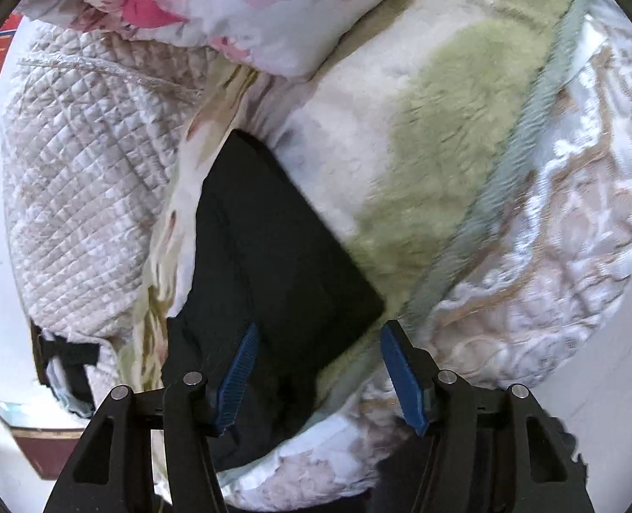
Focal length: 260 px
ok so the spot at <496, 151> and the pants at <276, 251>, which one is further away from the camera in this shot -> the pants at <276, 251>
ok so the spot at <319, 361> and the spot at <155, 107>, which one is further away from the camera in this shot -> the spot at <155, 107>
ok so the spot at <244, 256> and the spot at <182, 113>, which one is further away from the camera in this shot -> the spot at <182, 113>
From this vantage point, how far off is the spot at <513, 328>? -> 9.7 centimeters
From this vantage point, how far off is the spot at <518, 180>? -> 8.0 centimeters
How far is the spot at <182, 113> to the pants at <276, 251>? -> 43.7 centimeters
